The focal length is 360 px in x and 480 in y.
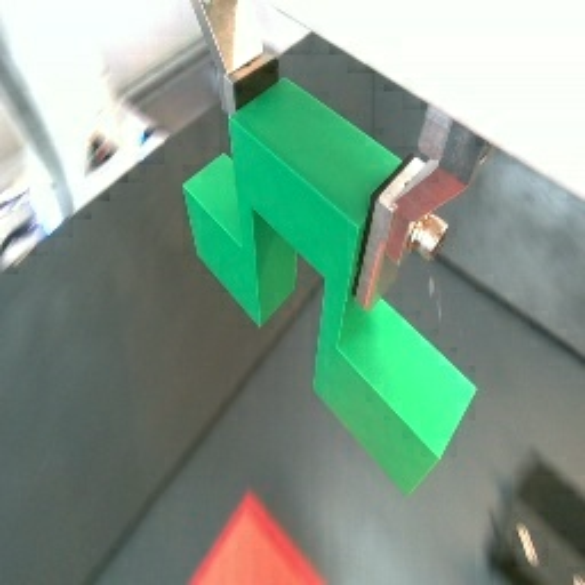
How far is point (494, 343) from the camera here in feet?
1.456

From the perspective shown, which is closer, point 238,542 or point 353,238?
point 353,238

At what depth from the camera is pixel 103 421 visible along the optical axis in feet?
1.072

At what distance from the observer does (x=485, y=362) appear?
43.2cm

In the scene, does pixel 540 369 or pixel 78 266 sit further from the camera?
pixel 540 369

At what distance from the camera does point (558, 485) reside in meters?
0.336

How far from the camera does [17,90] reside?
34.8 cm

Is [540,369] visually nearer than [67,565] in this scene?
No

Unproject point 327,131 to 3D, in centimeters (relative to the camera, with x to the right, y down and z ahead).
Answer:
(1.7, -4.8, 14.1)

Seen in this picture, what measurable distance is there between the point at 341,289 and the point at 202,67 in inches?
30.31

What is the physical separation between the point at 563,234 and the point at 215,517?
455 millimetres

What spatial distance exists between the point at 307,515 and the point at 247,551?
83mm

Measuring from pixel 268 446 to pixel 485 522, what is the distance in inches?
8.82

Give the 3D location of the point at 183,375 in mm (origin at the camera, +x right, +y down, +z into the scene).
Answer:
(-106, 63, 372)

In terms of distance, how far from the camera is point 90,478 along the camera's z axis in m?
0.321

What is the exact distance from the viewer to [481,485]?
36.6 cm

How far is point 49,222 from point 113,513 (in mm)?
255

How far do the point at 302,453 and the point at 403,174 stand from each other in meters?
0.311

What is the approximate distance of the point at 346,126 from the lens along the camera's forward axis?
14.2cm

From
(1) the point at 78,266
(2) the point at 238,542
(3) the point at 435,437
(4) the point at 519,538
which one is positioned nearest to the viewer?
(3) the point at 435,437

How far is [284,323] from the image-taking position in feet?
1.470

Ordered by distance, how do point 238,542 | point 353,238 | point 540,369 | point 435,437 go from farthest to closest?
point 540,369
point 238,542
point 435,437
point 353,238

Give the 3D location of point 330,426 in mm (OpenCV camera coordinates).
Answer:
(49, 109, 396)
